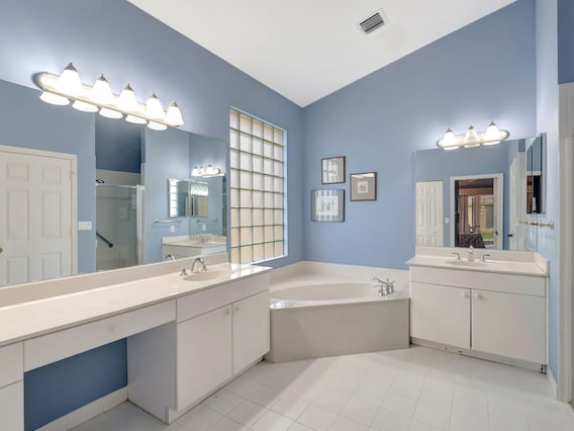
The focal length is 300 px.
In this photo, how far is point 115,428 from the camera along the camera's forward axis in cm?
165

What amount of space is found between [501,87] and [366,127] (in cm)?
129

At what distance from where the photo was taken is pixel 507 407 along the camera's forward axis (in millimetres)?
1791

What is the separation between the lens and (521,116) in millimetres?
2640

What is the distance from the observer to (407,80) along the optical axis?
125 inches

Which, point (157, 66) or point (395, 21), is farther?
point (395, 21)

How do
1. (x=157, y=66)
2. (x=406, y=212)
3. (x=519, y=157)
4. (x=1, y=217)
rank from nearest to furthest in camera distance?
(x=1, y=217) < (x=157, y=66) < (x=519, y=157) < (x=406, y=212)

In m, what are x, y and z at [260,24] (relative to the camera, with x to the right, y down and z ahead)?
(-0.21, -1.49, 2.33)

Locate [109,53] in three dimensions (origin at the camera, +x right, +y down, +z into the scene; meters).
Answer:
(-1.11, -1.01, 1.86)

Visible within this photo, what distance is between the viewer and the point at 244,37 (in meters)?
2.46

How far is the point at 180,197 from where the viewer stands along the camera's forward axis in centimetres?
225

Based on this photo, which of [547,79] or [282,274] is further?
[282,274]

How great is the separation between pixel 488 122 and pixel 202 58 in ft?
8.77

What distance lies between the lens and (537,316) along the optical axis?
6.89 feet

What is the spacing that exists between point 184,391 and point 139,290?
61cm

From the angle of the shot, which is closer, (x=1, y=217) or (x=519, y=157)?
(x=1, y=217)

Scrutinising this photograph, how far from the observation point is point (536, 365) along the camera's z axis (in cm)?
217

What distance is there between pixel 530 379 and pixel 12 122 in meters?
3.50

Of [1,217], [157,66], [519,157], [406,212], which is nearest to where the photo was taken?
[1,217]

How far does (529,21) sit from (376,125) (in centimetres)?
152

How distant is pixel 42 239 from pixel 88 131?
2.14 ft

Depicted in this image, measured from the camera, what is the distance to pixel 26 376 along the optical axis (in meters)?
1.49

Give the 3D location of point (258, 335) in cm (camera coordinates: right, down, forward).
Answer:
(-21, 89, 222)
